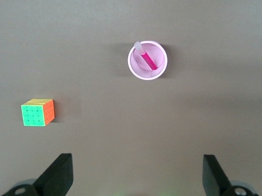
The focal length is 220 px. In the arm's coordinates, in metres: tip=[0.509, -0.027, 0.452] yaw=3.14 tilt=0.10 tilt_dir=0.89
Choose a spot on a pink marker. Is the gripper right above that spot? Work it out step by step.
Pink marker: pixel (148, 59)
Going straight down, the gripper lands at: (158, 80)
Error right in the picture ≈ -0.021 m
Error up in the picture ≈ 0.060 m
Picture right, in the arm's axes = (cos(yaw), sin(yaw)) = (cos(3.14), sin(3.14)) = (-1.000, 0.002)
Picture up, in the arm's axes = (-sin(yaw), cos(yaw)) = (-0.002, -1.000)
Move = error right × picture right + error up × picture up = -0.021 × (-1.000, 0.002) + 0.060 × (-0.002, -1.000) = (0.021, -0.060) m
New position = tip + move = (0.509, -0.027) + (0.021, -0.060) = (0.530, -0.087) m
Distance to move = √(0.021² + (-0.060)²) = 0.064 m
Lined up (within 0.02 m)? 0.064 ≥ 0.02, so no
